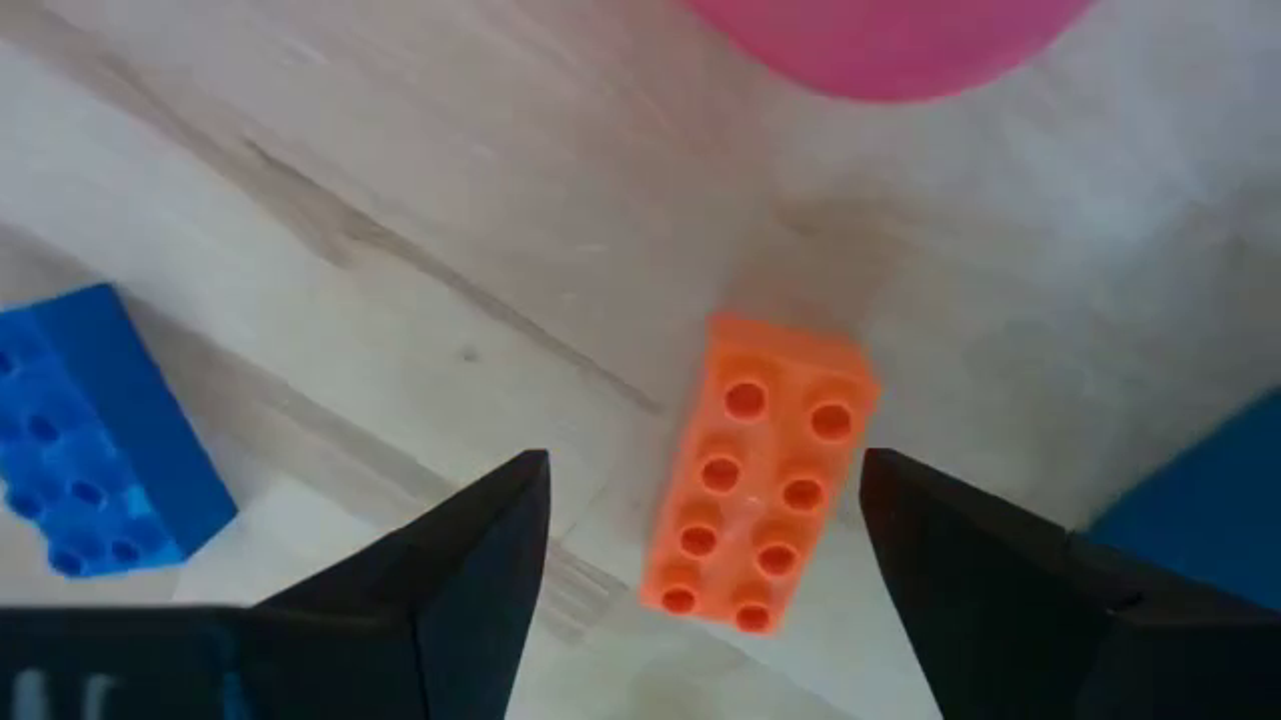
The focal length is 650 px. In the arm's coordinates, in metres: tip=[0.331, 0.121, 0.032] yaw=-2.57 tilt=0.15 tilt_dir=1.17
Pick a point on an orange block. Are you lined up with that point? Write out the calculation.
Orange block: pixel (761, 499)
Going straight down, the gripper lands at: (709, 430)
Offset right in the image ~ 0.011 m
Offset up in the image ~ -0.014 m
Image right, in the arm's axes = (cos(yaw), sin(yaw)) = (cos(-2.57), sin(-2.57)) = (-0.841, -0.541)
Image up, in the arm's axes = (-sin(yaw), cos(yaw)) = (0.541, -0.841)
Move = offset right * image right + offset up * image up = 0.011 * (-0.841, -0.541) + (-0.014) * (0.541, -0.841) = (-0.017, 0.006) m
New position = tip + move = (0.331, 0.121) + (-0.017, 0.006) = (0.314, 0.127) m
Length of the move = sqrt((-0.017)**2 + 0.006**2) = 0.018 m
Lined up (within 0.02 m)? 0.018 < 0.02, so yes
